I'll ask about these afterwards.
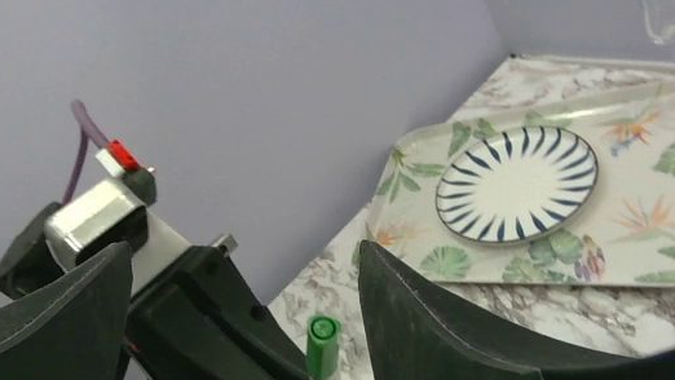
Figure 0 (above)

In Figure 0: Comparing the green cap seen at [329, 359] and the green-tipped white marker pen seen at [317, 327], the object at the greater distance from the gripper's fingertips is the green cap.
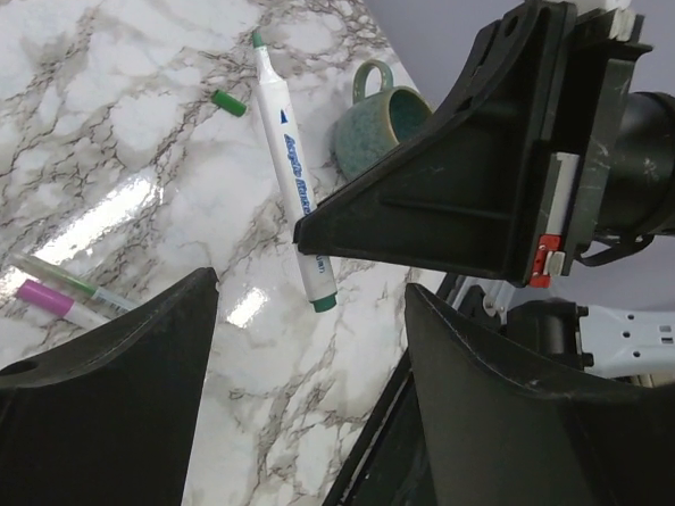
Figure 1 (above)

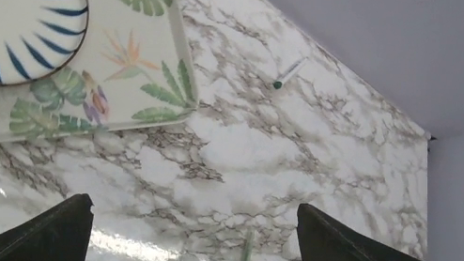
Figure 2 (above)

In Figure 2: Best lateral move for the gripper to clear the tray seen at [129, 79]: right.
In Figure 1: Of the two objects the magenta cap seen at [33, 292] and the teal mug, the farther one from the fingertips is the teal mug.
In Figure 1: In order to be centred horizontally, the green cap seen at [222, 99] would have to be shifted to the right.
